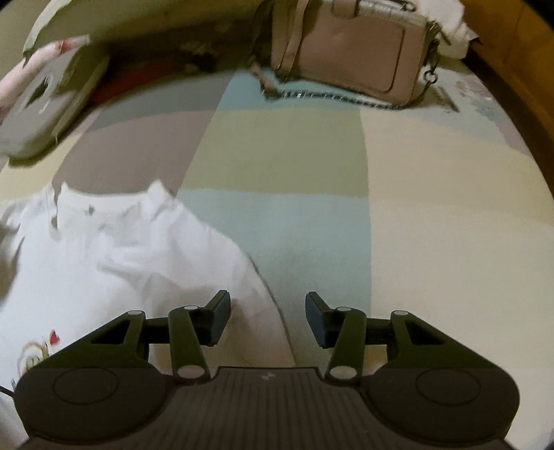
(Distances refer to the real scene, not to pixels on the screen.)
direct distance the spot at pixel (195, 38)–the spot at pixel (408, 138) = 44 centimeters
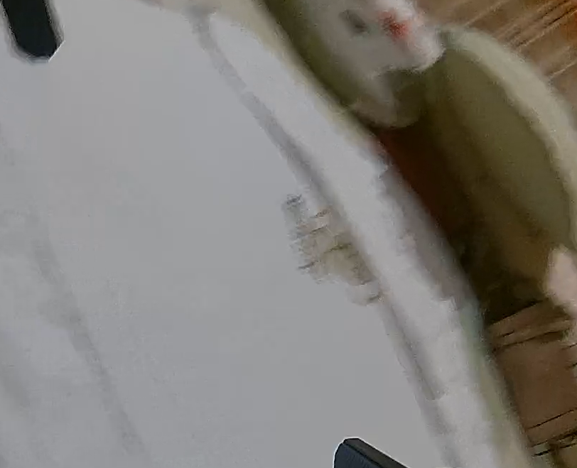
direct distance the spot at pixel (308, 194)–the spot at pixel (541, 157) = 49 centimeters
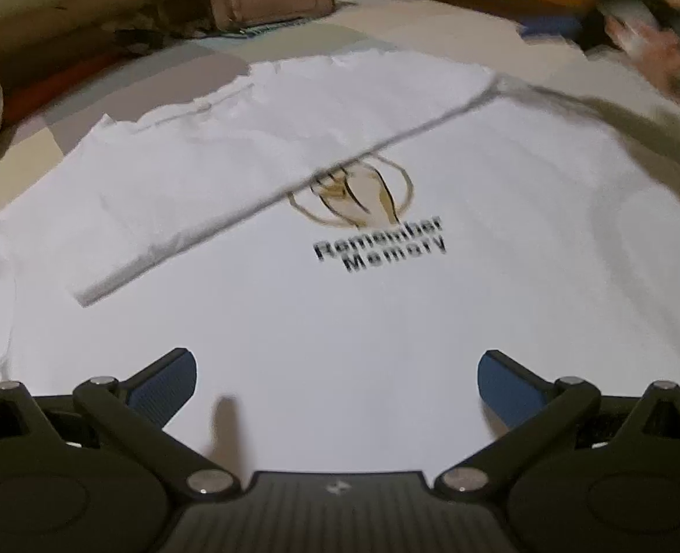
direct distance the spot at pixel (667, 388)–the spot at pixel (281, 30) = 64 centimeters
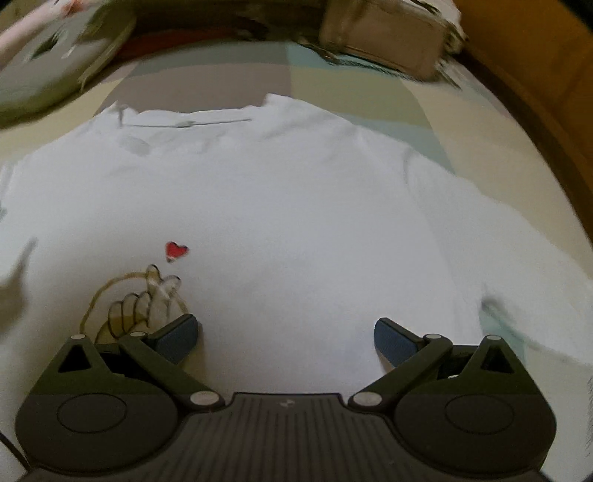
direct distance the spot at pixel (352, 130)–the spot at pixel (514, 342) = 24 centimeters
